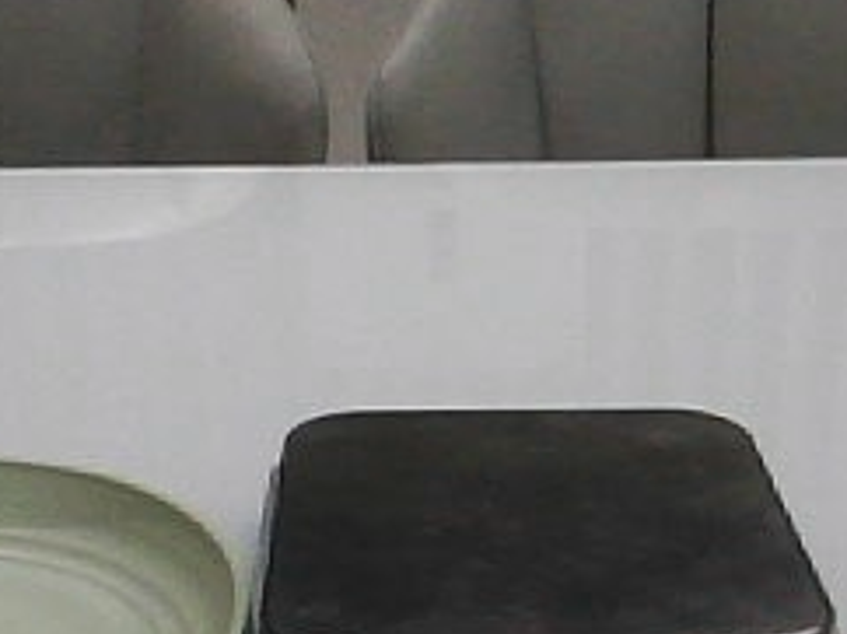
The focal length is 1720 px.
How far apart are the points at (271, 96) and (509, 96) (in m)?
0.17
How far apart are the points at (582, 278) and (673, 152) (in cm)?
47.0
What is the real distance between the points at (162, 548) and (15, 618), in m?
0.04
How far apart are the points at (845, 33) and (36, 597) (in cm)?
87.7
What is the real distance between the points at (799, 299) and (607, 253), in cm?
10.6
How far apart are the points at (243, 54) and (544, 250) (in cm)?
39.5
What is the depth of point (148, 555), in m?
0.48
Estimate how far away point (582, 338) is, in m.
0.71
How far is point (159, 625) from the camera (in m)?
0.46
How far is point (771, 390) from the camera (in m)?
0.65
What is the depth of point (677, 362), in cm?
67.8
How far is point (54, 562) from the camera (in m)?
0.50
